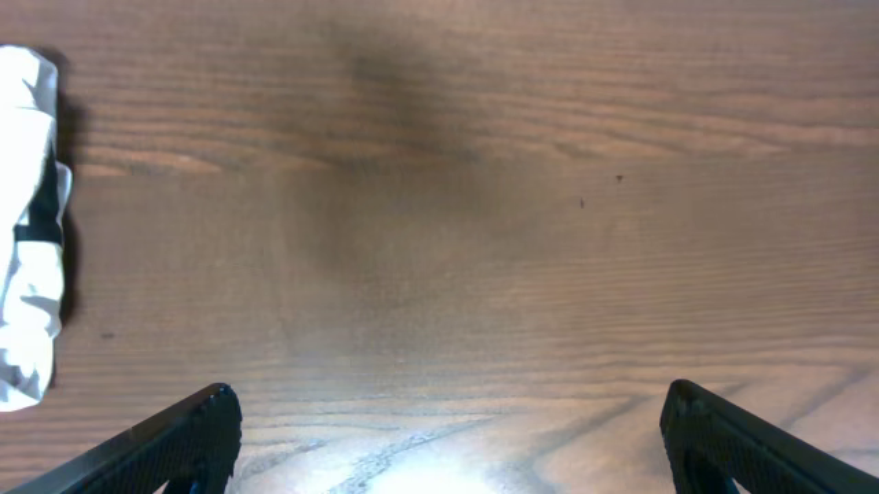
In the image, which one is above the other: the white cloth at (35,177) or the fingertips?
the white cloth at (35,177)
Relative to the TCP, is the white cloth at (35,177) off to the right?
no
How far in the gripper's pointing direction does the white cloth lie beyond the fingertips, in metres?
0.171 m
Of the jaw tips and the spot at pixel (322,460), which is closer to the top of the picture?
the jaw tips
